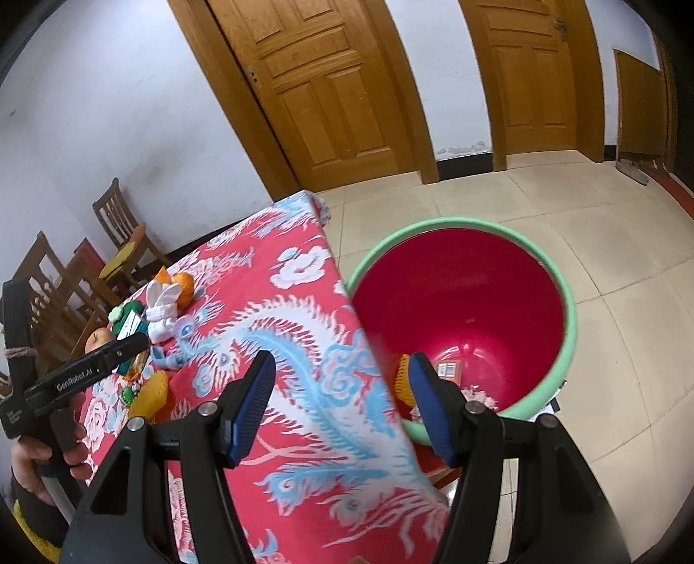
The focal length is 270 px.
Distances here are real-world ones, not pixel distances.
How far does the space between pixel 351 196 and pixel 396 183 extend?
0.286 metres

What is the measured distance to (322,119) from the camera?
1383 mm

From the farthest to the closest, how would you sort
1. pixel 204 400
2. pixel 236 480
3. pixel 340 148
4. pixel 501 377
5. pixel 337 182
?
pixel 337 182, pixel 340 148, pixel 501 377, pixel 204 400, pixel 236 480

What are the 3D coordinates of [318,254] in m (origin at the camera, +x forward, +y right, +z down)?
(0.306, -0.029, -0.037)

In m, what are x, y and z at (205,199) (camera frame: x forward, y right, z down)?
(1.535, -0.921, -0.579)

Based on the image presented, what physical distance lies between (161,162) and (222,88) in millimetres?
656

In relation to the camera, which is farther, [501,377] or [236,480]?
[501,377]

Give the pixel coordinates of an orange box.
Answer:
(449,370)

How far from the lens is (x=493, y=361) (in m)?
0.383

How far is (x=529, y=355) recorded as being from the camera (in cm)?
28.5

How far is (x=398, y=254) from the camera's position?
1.055ft

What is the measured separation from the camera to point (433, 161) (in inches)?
50.96

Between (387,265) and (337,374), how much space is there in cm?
17.0

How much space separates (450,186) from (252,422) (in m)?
1.498

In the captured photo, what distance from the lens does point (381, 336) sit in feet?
1.202

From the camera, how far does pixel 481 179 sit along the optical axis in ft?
4.139

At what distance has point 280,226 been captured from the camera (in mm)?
394

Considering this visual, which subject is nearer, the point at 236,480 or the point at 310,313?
the point at 236,480

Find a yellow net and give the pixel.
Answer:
(402, 378)
